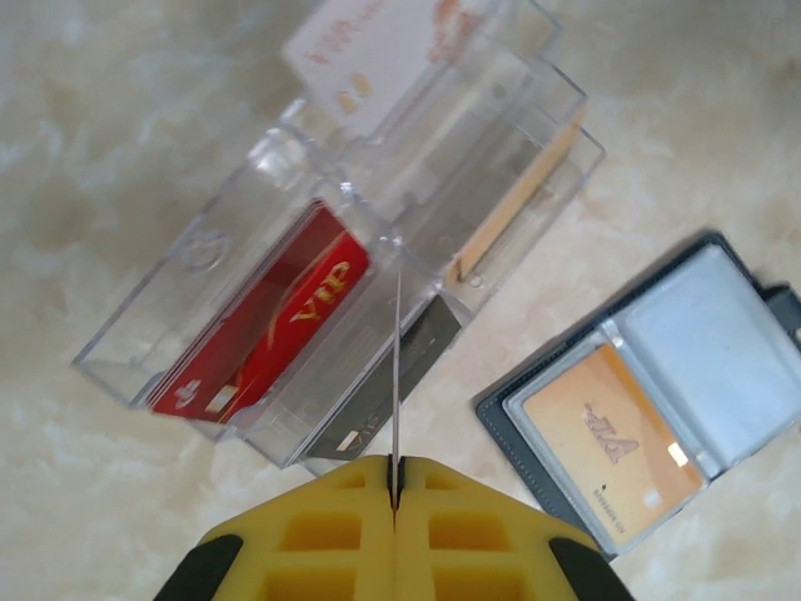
Is the orange-gold credit card @ [593, 413] narrow enough to fit between gripper fingers opened all the way to 10 cm?
yes
Without touching the camera, which way should the red card @ [238, 357] be moved sideways so that it's centred horizontally in the frame?
right
In comparison with the orange-gold credit card @ [593, 413], is the red card @ [238, 357] positioned left or right in the photo?
left
